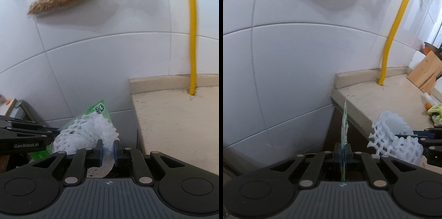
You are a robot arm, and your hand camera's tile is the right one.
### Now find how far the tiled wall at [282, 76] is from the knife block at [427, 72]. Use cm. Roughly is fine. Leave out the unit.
62

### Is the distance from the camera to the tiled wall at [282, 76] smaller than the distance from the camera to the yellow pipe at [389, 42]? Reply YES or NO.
YES.

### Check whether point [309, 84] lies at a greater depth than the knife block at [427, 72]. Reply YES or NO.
NO.

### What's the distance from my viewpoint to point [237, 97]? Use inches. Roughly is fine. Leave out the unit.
7

